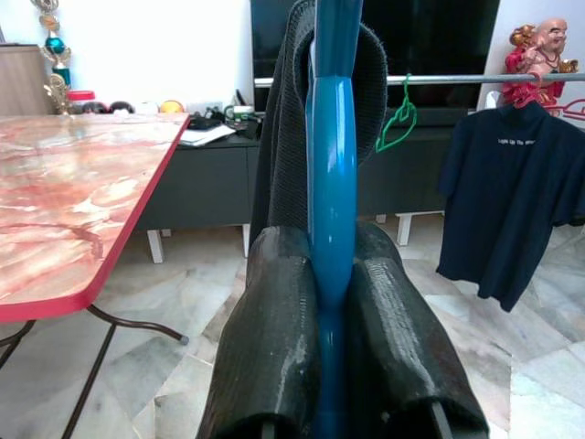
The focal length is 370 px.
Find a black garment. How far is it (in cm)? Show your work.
Pixel: (513, 178)
Edge pixels: (445, 163), (553, 225)
Span in pixels = √((553 - 445)² + (225 - 163)²) = 125 px
True span ≈ 35.5 cm
Depth = focal length × true span / span in pixels = 370 × 35.5 / 125 = 105.1 cm
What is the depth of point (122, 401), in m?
0.974
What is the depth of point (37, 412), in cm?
93.6
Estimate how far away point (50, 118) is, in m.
0.987
